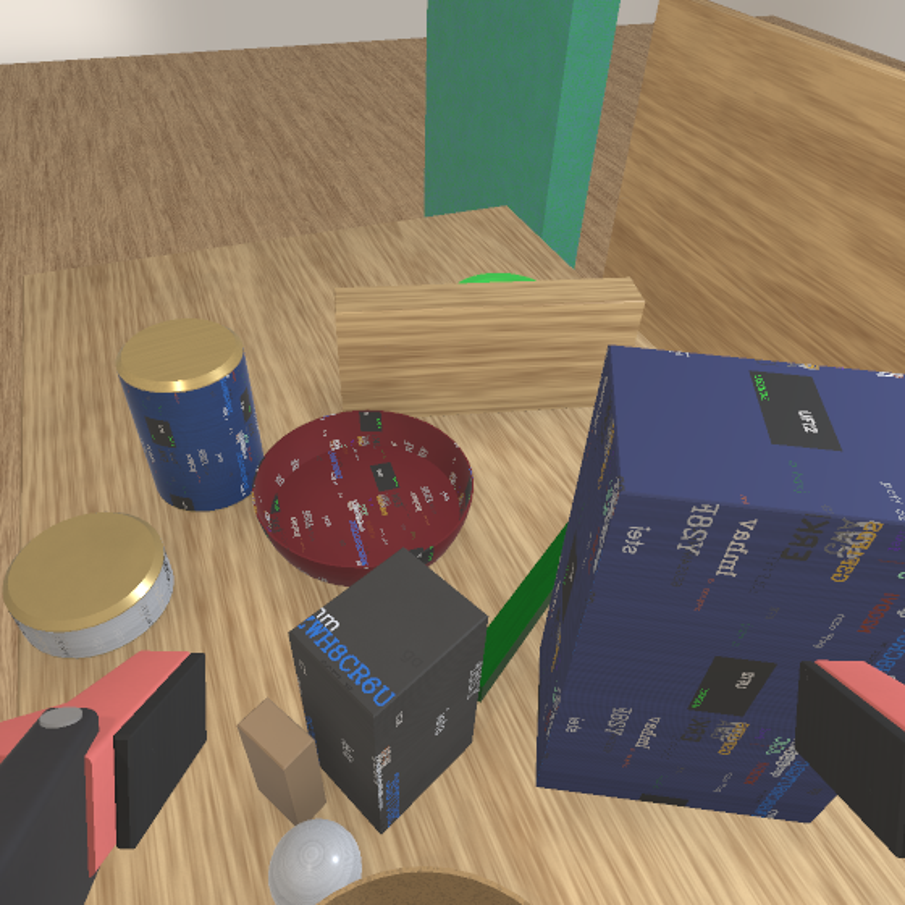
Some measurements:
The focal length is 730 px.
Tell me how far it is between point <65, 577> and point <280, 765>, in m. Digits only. 0.187
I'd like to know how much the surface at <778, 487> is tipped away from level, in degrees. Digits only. 0
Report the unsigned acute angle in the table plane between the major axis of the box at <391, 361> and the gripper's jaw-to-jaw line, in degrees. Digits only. 8
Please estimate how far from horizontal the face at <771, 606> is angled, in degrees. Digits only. 90
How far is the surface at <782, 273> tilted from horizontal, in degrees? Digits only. 90
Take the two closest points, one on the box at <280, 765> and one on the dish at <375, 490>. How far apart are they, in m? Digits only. 0.104
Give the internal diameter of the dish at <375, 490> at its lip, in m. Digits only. 0.141
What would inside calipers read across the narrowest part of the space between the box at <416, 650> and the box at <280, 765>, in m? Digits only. 0.009
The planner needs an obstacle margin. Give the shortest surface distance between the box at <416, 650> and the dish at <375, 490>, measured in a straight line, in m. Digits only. 0.059
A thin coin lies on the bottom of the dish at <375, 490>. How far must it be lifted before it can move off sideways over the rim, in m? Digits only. 0.027
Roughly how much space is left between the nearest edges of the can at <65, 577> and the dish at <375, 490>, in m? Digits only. 0.056
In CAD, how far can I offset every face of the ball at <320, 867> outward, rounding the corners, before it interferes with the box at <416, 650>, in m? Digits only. 0.014
